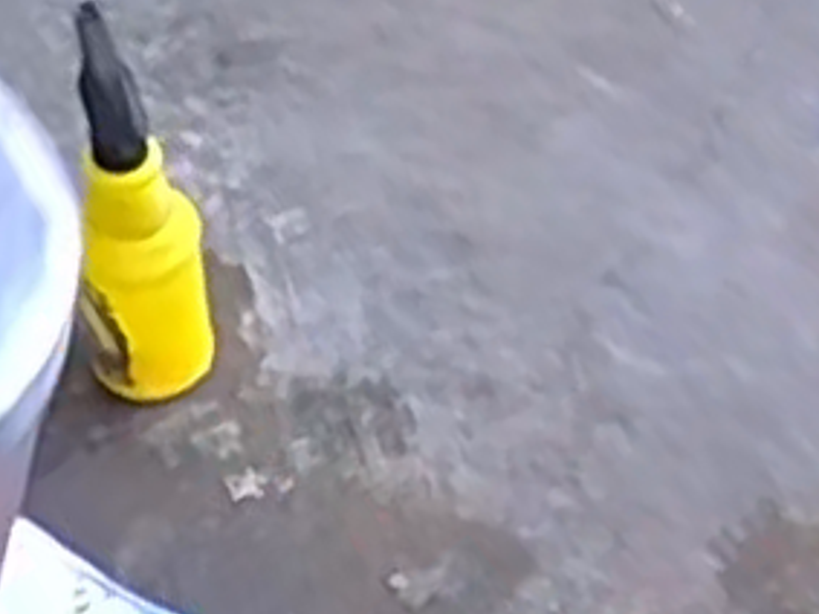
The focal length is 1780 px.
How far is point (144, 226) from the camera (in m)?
0.954
